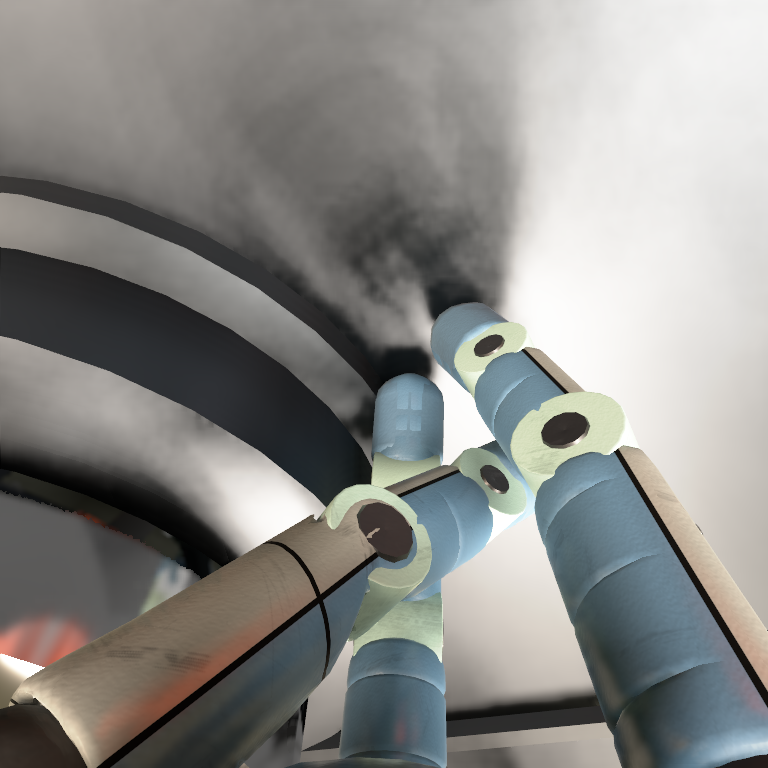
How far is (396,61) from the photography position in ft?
0.36

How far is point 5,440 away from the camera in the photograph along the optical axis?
0.342ft

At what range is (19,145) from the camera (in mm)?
121

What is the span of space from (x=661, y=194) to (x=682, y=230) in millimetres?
11

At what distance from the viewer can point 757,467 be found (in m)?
0.17

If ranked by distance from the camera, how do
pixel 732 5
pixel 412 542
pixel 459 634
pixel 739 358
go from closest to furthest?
pixel 412 542
pixel 732 5
pixel 739 358
pixel 459 634

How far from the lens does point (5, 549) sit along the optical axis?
92 millimetres

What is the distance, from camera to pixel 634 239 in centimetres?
13.0

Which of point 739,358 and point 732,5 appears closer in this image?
point 732,5

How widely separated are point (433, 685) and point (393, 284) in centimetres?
8.8

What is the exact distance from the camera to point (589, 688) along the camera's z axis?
254 millimetres

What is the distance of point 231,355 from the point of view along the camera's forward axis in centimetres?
12.3

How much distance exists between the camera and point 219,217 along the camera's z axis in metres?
0.13

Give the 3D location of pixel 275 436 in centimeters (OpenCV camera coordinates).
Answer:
(-2.3, 1.1, 11.8)

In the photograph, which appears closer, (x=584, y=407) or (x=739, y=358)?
(x=584, y=407)

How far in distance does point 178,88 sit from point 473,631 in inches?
8.41

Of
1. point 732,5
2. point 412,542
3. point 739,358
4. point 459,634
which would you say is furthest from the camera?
point 459,634

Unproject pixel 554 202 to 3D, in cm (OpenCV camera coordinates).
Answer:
(3.8, -4.1, 12.5)

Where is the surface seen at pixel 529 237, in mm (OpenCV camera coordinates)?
(34, -34, 130)

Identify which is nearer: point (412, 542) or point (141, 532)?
point (412, 542)

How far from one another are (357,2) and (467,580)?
18.2 centimetres

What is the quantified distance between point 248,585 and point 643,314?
0.12 metres

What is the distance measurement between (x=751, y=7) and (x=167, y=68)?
4.39 inches
